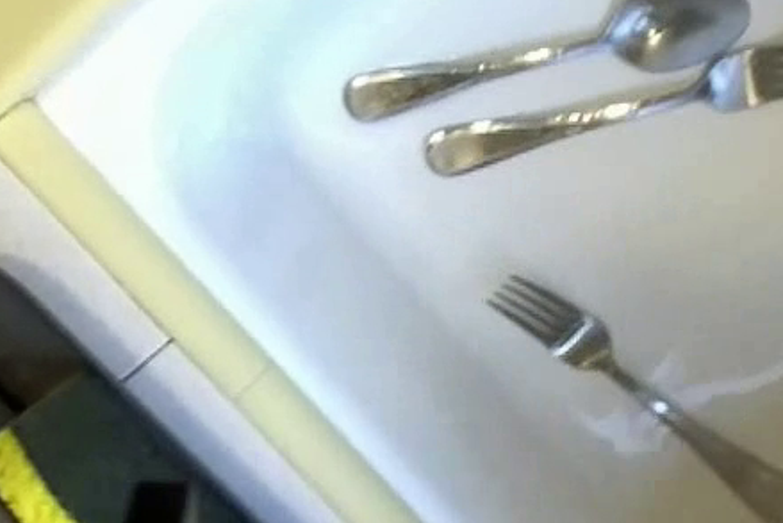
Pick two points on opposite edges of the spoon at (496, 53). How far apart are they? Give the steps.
Actual size ≈ 18.7 cm
Opposite edges: (353, 77), (749, 12)
Size in pixels = √((749 − 353)² + (77 − 12)²) = 401 px
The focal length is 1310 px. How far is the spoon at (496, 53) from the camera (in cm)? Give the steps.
Depth = focal length × actual size / size in pixels = 1310 × 18.7 / 401 = 61.1 cm
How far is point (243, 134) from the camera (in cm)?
62.1
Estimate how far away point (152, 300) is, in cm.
52.4
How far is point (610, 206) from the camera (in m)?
0.66
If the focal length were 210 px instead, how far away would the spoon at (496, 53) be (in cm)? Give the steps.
Depth = focal length × actual size / size in pixels = 210 × 18.7 / 401 = 9.8 cm
